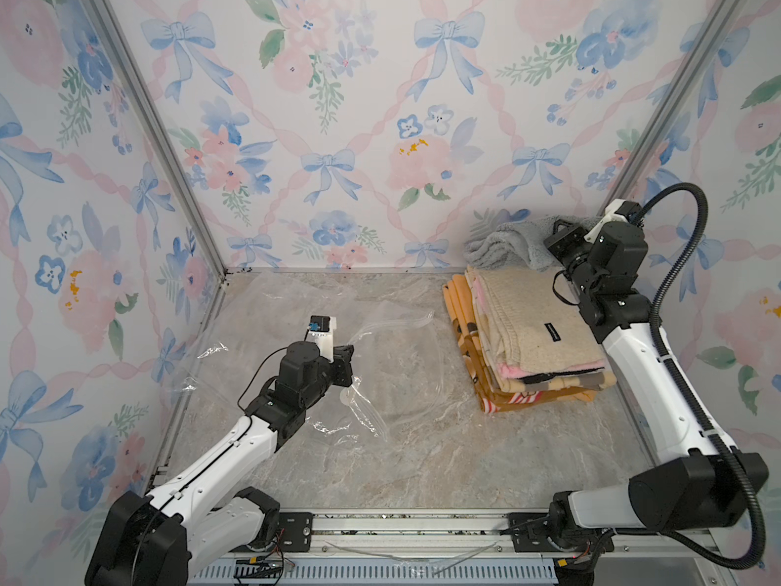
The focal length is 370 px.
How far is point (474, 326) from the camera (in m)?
1.034
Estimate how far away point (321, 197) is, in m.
1.067
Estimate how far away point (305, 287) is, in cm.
119.3
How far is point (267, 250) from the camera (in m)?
1.218
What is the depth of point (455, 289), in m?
1.127
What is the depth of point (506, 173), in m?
1.013
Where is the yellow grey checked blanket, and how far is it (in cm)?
(579, 383), 87.5 cm
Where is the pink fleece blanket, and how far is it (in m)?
(492, 345), 0.876 m
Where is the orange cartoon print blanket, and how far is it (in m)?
(471, 349), 1.004 m
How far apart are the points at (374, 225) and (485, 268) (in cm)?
39.4
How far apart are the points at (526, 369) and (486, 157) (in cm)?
55.9
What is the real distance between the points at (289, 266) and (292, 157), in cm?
39.3
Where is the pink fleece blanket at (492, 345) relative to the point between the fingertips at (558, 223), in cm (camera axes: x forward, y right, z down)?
13.6, -9.1, 25.8
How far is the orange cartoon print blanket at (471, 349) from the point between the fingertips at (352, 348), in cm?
36.2
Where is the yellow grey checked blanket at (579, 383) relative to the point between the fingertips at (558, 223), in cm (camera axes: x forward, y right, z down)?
13.6, 11.6, 35.0
